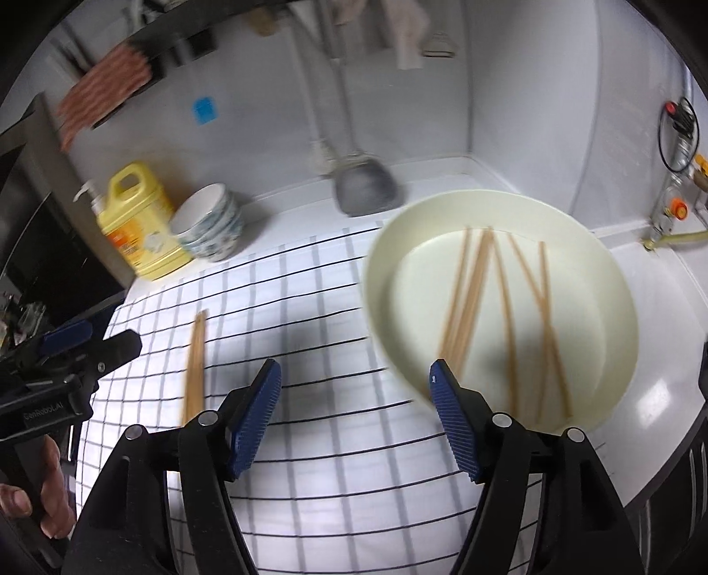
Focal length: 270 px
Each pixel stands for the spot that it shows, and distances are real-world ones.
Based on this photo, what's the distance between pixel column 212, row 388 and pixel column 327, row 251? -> 22.9 cm.
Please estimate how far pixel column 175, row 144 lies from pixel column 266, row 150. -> 16.6 cm.
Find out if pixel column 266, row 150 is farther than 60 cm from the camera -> No.
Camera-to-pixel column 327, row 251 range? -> 36.1 cm.
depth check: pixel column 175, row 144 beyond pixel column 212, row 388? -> Yes.
